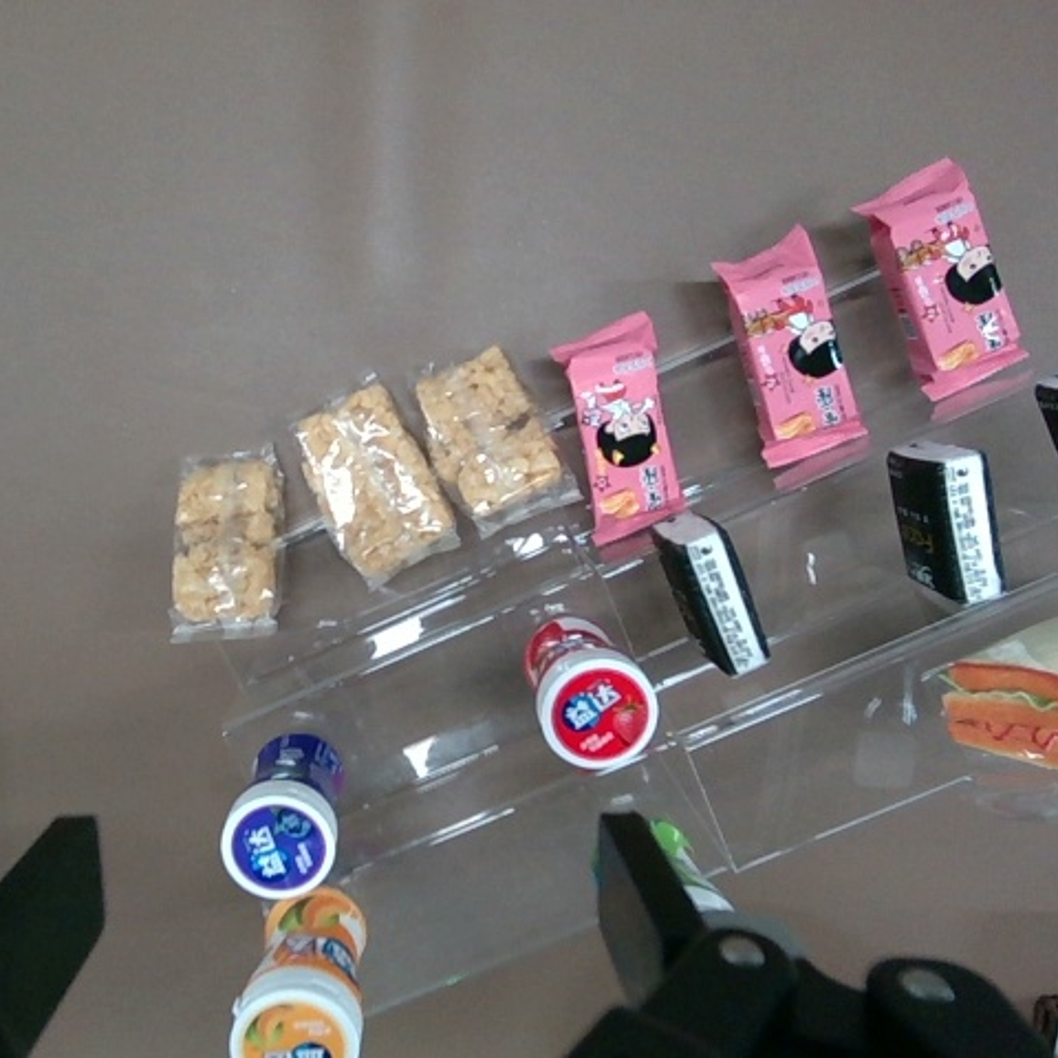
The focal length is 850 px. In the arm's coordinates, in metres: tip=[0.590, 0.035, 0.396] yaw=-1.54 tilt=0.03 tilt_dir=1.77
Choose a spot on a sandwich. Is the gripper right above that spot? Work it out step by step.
Sandwich: at (1026, 699)
Where the gripper would land: (417, 540)
Offset right in the image ≈ 0.271 m
Offset up in the image ≈ -0.054 m
Image right, in the arm's axes = (cos(yaw), sin(yaw)) = (cos(-1.54), sin(-1.54)) = (0.031, -1.000)
Image up, in the arm's axes = (-sin(yaw), cos(yaw)) = (1.000, 0.031)
Move = offset right * image right + offset up * image up = 0.271 * (0.031, -1.000) + (-0.054) * (1.000, 0.031) = (-0.046, -0.273) m
Target = tip + move = (0.590, 0.035) + (-0.046, -0.273) = (0.544, -0.238) m
Distance to move = sqrt((-0.046)^2 + (-0.273)^2) = 0.277 m
Lined up (within 0.02 m)? 0.277 >= 0.02, so no
